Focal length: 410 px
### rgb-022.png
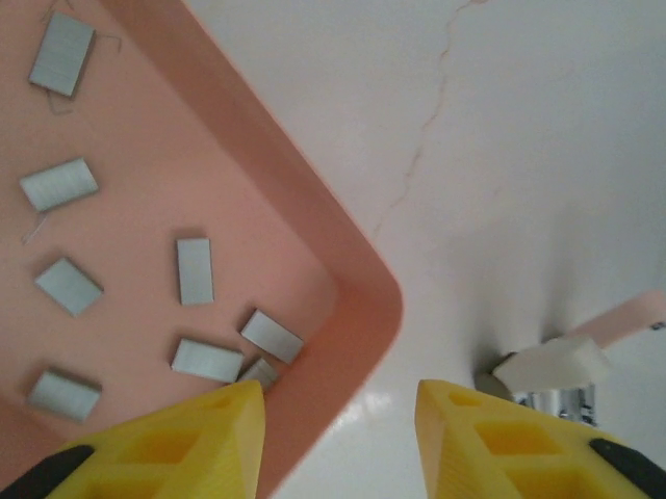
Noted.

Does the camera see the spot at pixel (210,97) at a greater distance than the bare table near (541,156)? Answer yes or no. no
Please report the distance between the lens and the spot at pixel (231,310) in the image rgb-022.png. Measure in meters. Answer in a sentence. Relative to the camera, the spot at pixel (231,310) in the image rgb-022.png sits at a depth of 0.172m.
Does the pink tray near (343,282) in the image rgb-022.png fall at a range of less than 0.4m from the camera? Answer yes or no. yes
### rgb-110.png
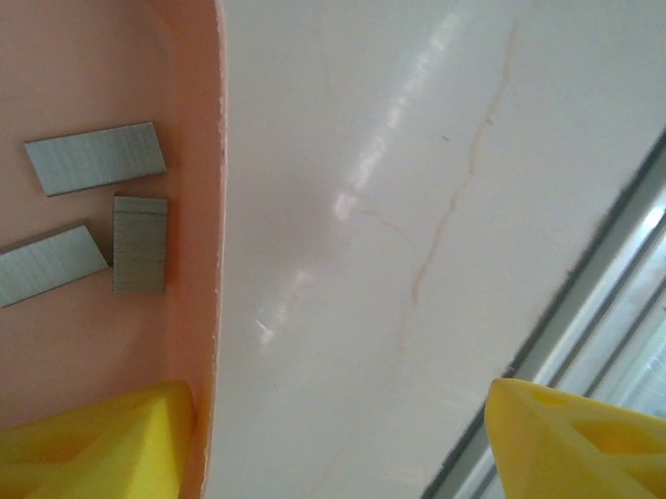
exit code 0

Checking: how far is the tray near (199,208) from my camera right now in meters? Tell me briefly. The depth of the tray near (199,208) is 0.109m.
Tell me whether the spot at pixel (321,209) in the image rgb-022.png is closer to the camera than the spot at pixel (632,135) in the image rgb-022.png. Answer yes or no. yes
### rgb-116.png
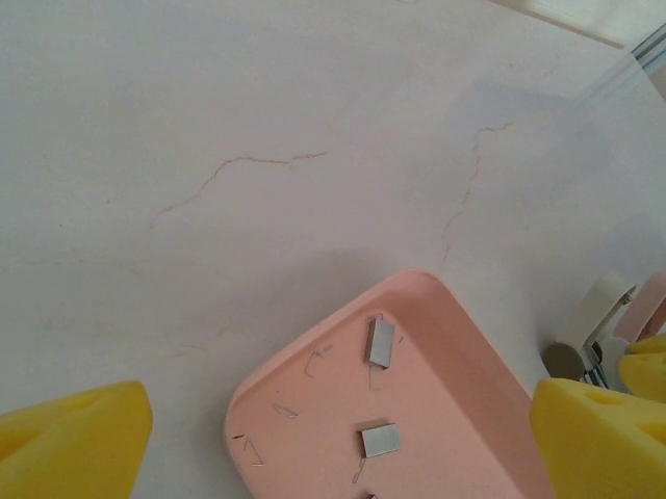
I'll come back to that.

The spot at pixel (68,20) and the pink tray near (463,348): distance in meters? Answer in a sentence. The distance of the spot at pixel (68,20) from the pink tray near (463,348) is about 0.299m.
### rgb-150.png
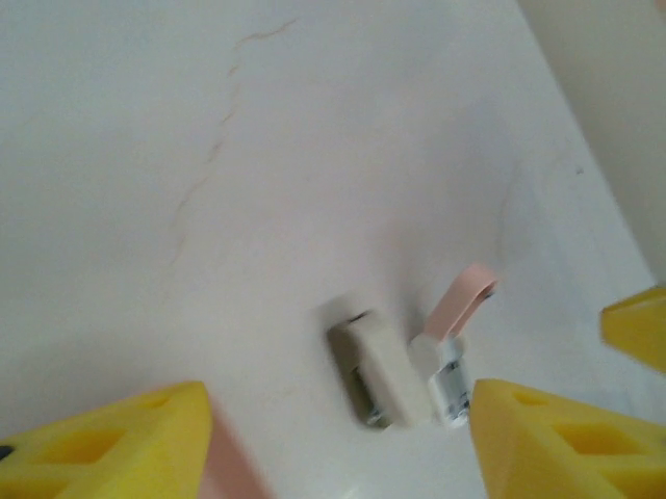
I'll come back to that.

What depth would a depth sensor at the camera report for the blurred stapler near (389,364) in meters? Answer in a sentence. The estimated depth of the blurred stapler near (389,364) from the camera is 0.215m.
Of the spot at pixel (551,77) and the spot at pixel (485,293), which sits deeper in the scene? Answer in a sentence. Seen from the camera, of the spot at pixel (551,77) and the spot at pixel (485,293) the further one is the spot at pixel (551,77).
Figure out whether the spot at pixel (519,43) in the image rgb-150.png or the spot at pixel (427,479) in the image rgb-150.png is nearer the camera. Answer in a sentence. Between the spot at pixel (427,479) in the image rgb-150.png and the spot at pixel (519,43) in the image rgb-150.png, the one closer to the camera is the spot at pixel (427,479) in the image rgb-150.png.
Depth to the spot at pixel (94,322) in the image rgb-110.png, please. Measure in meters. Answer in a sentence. The spot at pixel (94,322) in the image rgb-110.png lies at roughly 0.110m from the camera.
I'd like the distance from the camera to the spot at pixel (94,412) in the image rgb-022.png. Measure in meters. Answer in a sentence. The z-distance from the camera to the spot at pixel (94,412) in the image rgb-022.png is 0.151m.
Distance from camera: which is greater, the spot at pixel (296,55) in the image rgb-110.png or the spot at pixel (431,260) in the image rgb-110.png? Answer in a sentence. Of the spot at pixel (296,55) in the image rgb-110.png and the spot at pixel (431,260) in the image rgb-110.png, the one farther from the camera is the spot at pixel (431,260) in the image rgb-110.png.
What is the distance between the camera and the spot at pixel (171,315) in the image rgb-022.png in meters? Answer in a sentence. The spot at pixel (171,315) in the image rgb-022.png appears at a camera distance of 0.161m.
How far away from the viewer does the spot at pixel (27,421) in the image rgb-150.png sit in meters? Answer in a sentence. The spot at pixel (27,421) in the image rgb-150.png has a depth from the camera of 0.156m.
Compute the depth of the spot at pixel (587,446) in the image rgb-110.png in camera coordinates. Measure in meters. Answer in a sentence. The range from the camera to the spot at pixel (587,446) in the image rgb-110.png is 0.062m.
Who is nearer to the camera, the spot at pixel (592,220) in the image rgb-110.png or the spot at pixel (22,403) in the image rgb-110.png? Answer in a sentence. For the spot at pixel (592,220) in the image rgb-110.png versus the spot at pixel (22,403) in the image rgb-110.png, closer to the camera is the spot at pixel (22,403) in the image rgb-110.png.
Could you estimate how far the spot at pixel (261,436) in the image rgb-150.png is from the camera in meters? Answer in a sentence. The camera is separated from the spot at pixel (261,436) in the image rgb-150.png by 0.203m.
